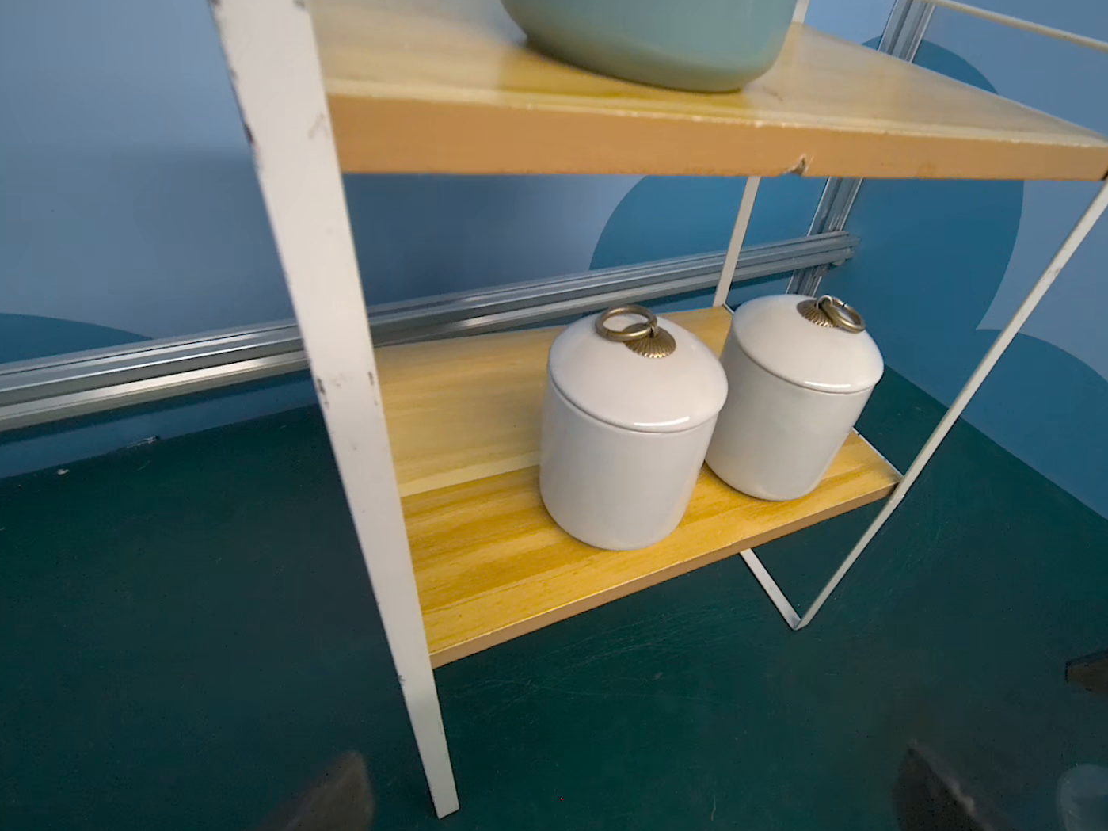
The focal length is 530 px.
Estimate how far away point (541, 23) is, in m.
0.114
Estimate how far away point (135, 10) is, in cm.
30.9
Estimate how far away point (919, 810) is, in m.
0.083
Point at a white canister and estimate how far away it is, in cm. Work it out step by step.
Location: (637, 377)
Edge pixels: (579, 539), (658, 317)
Apparent size = sqrt((658 - 579)**2 + (539 - 317)**2) = 236 px
Real size ~ 9.4 cm
Distance from the camera = focal length * real size / apparent size = 530 * 9.4 / 236 = 21.1 cm
